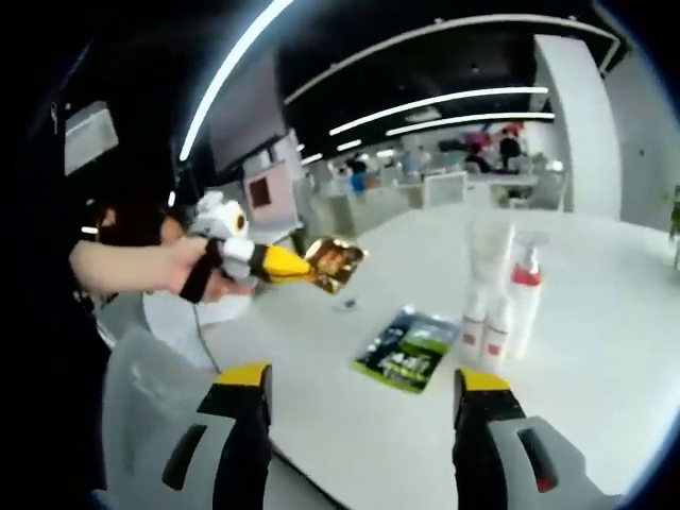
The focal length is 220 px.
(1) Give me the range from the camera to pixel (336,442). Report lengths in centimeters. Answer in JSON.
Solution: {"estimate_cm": 19.7}
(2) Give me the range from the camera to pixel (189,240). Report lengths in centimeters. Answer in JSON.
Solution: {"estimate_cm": 22.7}
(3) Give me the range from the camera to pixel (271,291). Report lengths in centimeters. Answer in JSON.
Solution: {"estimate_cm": 62.5}
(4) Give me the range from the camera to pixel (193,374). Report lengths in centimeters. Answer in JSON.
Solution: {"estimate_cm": 33.1}
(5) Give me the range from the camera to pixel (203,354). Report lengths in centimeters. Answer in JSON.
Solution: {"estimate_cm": 39.2}
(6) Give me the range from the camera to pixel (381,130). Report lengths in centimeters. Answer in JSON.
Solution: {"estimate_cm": 392.3}
